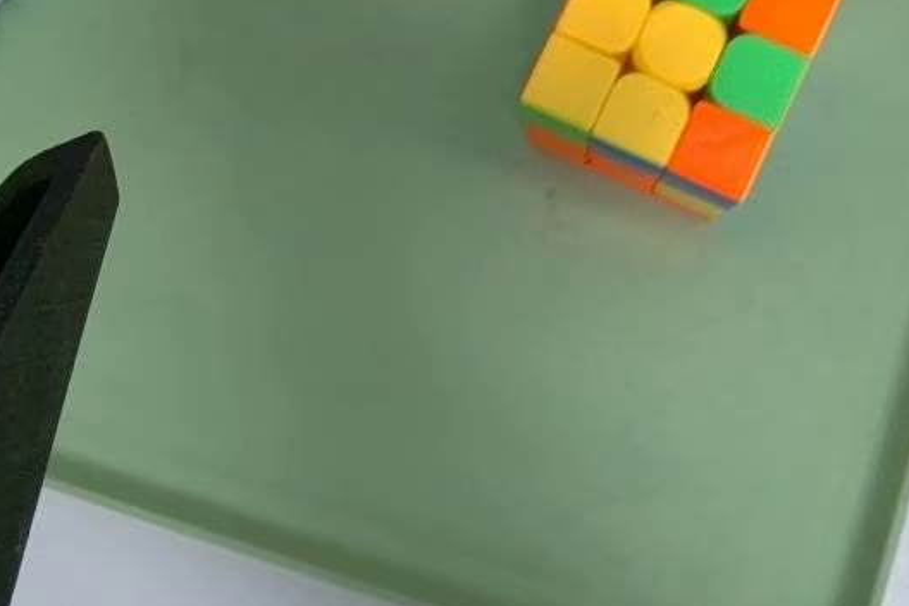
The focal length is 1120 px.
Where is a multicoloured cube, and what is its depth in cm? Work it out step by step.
Pixel: (696, 16)
Edge pixels: (564, 5), (787, 113)
Size in the image = sqrt((787 - 564)^2 + (113 - 5)^2) = 248 px
Real size: about 5.5 cm
Distance from the camera = focal length * real size / size in the image = 1120 * 5.5 / 248 = 24.8 cm
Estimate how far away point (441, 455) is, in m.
0.305
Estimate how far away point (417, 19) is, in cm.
31.5
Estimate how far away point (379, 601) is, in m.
0.305
